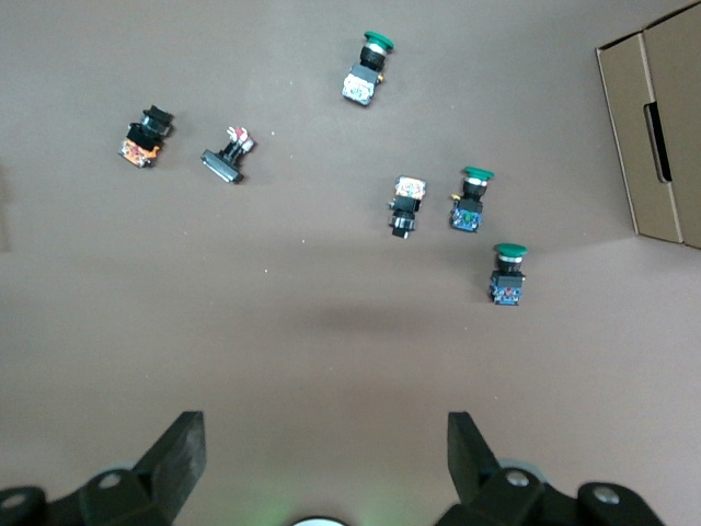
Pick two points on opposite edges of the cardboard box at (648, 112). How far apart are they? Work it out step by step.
Real span ≈ 23.7 cm
Endpoints: (648, 25), (648, 235)
Span in pixels = 235 - 25 = 210 px
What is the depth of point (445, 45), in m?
0.51
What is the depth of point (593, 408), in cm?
60.7
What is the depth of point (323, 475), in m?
0.65
